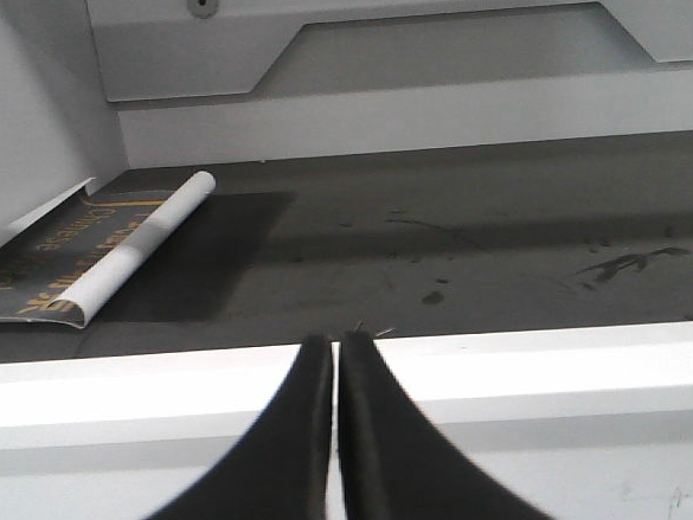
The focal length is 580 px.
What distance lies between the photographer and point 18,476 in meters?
0.391

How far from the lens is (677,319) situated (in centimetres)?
46.2

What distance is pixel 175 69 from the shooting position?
39.77 inches

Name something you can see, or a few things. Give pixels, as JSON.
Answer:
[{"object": "rolled white-and-dark paper sheet", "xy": [101, 258]}]

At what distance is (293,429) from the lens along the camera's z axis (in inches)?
3.24

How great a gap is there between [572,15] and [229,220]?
2.298ft

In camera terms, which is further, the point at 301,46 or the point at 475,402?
the point at 301,46

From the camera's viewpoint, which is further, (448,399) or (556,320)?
(556,320)

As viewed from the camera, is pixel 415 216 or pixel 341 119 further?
pixel 341 119

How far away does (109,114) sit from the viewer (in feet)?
3.385

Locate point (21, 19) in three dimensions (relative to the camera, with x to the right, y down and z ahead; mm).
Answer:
(-434, -322, 763)

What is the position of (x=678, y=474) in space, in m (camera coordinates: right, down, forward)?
(0.218, 0.141, 0.401)

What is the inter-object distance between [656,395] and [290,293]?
303mm

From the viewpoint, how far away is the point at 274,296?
539 millimetres

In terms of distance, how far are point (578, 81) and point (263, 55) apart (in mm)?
566

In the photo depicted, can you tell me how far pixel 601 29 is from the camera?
3.322 ft

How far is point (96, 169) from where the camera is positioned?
0.965 meters

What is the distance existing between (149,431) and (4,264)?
390 millimetres
